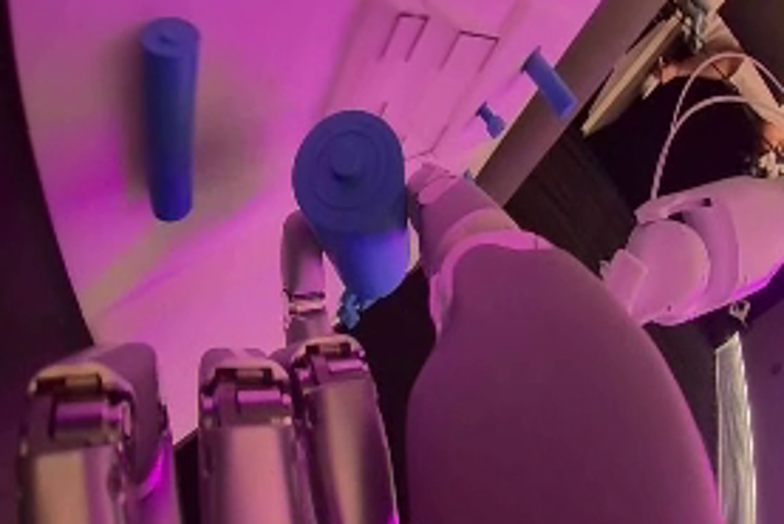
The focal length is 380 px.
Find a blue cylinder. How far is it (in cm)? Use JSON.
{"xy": [171, 114], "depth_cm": 7.8}
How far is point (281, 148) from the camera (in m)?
0.145
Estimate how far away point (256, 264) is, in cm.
19.8
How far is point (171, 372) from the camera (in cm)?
20.7
